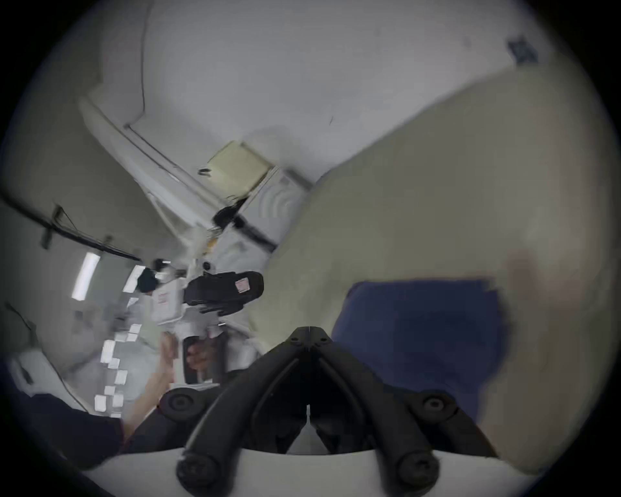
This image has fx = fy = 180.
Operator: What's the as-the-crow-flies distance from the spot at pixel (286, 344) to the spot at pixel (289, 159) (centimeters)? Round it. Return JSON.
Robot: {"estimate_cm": 159}
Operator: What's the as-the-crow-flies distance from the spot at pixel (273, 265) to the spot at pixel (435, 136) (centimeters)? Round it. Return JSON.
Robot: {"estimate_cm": 90}
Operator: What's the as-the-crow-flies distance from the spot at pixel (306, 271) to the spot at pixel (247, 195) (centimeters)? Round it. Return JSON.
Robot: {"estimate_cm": 113}
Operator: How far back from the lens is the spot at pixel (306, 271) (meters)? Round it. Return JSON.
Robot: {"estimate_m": 0.57}
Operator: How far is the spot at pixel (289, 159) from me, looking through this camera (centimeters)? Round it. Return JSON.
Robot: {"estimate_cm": 145}
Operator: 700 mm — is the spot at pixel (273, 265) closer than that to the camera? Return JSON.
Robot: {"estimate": false}
